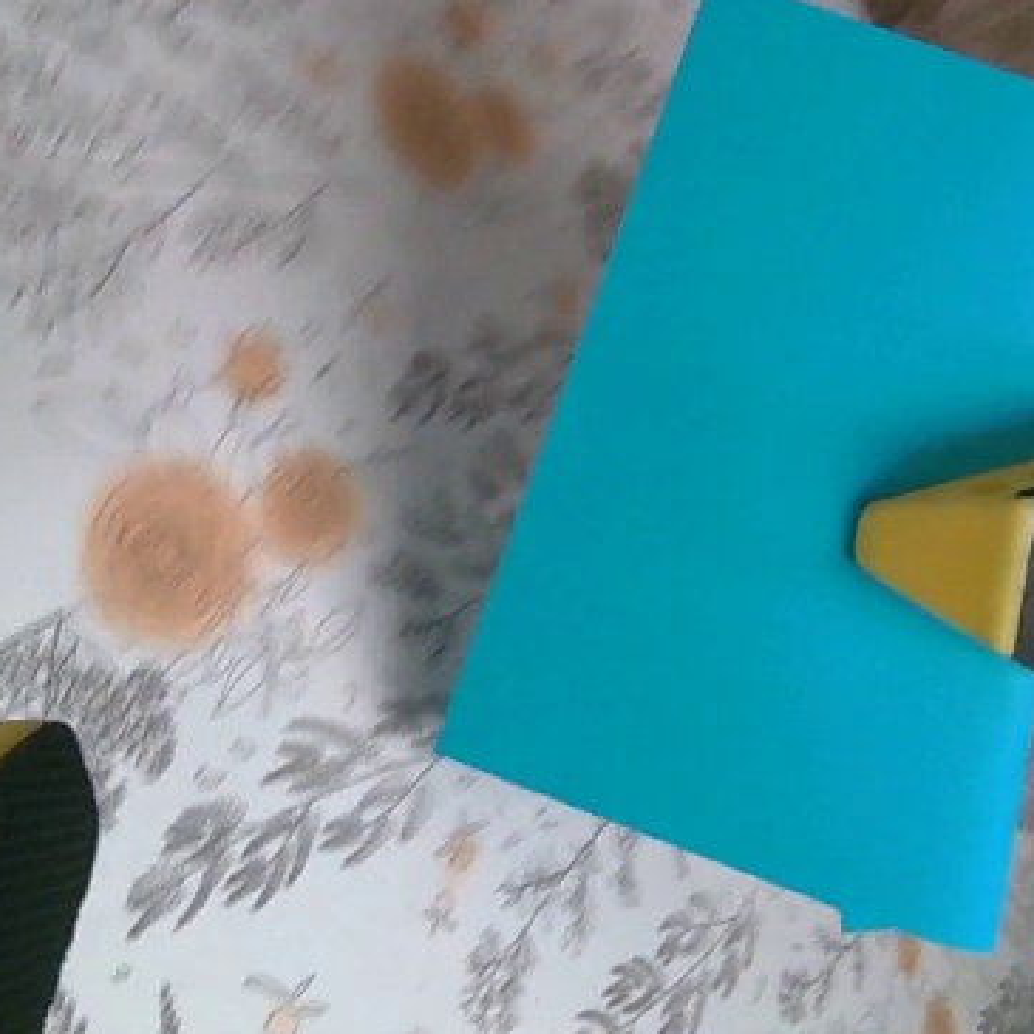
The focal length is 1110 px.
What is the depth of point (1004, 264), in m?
0.256
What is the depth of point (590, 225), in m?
0.422
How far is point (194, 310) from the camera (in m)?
0.272
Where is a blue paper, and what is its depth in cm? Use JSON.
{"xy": [848, 304], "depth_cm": 25.5}
